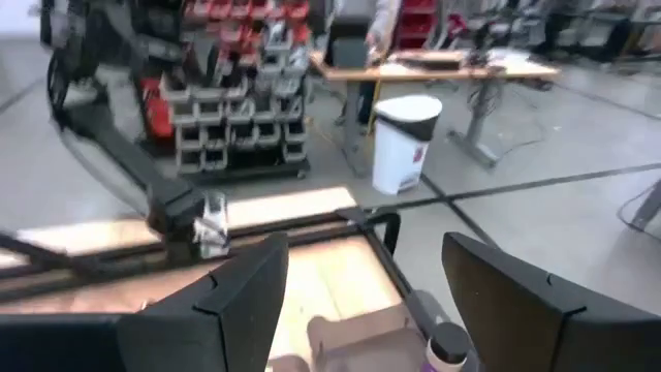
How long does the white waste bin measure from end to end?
0.66 m

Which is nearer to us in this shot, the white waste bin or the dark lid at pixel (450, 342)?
the dark lid

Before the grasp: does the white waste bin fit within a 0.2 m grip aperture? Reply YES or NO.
NO

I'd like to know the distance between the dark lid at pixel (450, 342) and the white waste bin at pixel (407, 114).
1.86 m

